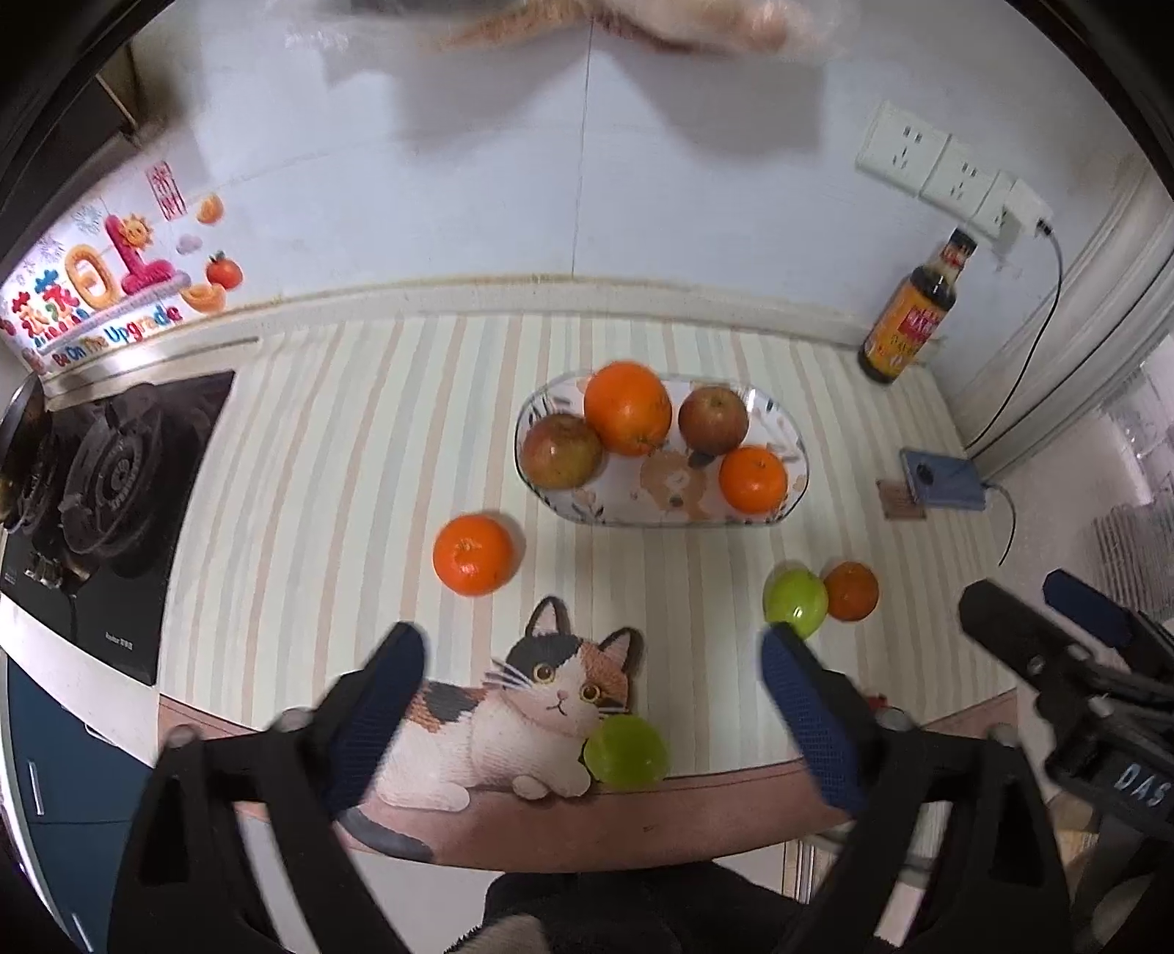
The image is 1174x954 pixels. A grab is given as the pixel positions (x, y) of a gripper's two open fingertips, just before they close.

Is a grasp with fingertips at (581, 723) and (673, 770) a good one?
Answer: Yes

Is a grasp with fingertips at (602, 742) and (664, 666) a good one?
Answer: No

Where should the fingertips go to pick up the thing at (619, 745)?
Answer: [[588, 786], [655, 713]]

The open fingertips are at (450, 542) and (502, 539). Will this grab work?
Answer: No

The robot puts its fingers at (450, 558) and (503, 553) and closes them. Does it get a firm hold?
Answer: No

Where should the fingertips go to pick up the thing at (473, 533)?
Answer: [[431, 587], [522, 536]]

